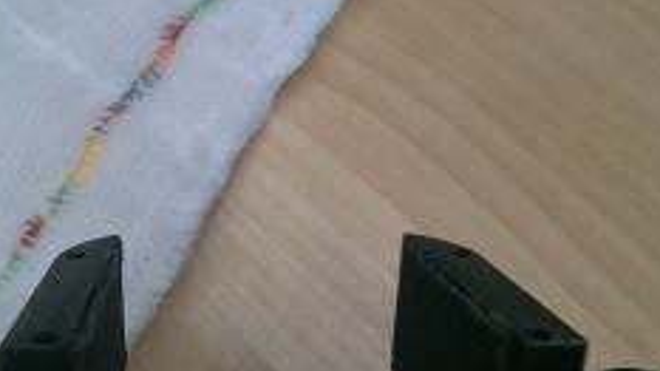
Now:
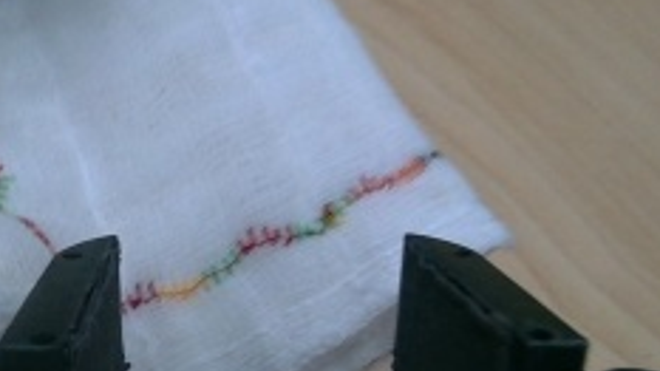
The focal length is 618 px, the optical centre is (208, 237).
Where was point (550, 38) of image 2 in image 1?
out of view
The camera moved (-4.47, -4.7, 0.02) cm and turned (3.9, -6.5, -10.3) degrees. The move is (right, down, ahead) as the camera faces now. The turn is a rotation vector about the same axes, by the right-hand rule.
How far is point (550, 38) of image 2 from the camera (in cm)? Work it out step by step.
Match in image 1: out of view, so can't triangulate
Depth ≈ 21.7 cm
